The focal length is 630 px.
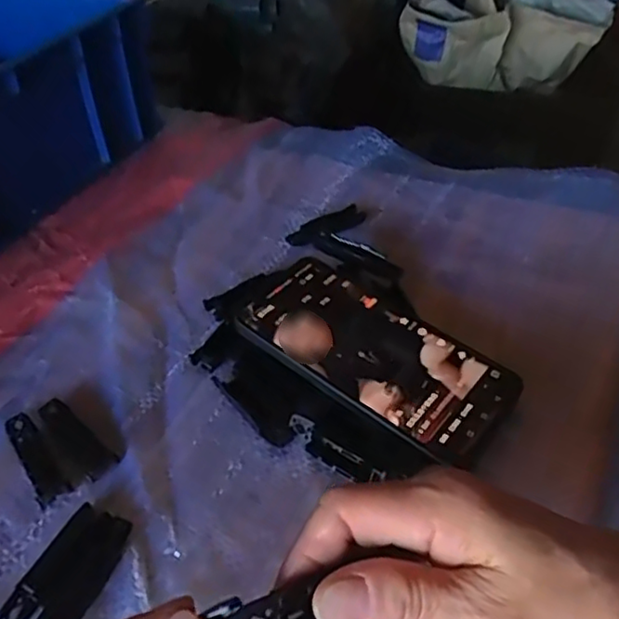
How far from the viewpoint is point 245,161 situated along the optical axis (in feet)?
1.90

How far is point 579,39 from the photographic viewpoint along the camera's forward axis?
1042 millimetres

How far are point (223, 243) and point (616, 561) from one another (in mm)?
357

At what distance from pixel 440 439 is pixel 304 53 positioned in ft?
3.26

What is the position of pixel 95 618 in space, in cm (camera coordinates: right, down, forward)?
(-10.0, 14.4, 29.4)

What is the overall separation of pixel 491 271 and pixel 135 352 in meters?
0.26

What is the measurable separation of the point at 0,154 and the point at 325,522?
0.40m

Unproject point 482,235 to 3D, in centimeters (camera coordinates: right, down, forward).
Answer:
(13.4, -5.7, 48.4)

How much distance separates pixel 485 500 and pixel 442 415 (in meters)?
0.13

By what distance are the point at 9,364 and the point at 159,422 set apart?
0.12m

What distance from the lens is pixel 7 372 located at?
1.335ft

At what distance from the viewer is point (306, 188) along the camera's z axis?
542mm

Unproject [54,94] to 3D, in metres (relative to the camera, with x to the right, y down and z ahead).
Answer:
(-0.206, -0.173, 0.507)

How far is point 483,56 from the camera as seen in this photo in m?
1.03

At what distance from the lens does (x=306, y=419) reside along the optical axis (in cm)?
35.2

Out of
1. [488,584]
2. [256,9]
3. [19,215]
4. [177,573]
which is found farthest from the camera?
[256,9]

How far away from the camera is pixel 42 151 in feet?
1.69

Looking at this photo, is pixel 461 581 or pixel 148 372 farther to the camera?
pixel 148 372

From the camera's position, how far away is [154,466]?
348mm

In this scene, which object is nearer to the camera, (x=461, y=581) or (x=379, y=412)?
(x=461, y=581)

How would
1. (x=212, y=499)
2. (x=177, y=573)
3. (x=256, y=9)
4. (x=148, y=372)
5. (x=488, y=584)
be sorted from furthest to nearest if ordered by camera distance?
(x=256, y=9), (x=148, y=372), (x=212, y=499), (x=177, y=573), (x=488, y=584)

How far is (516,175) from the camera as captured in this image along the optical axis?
54.5cm

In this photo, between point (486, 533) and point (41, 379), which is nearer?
point (486, 533)
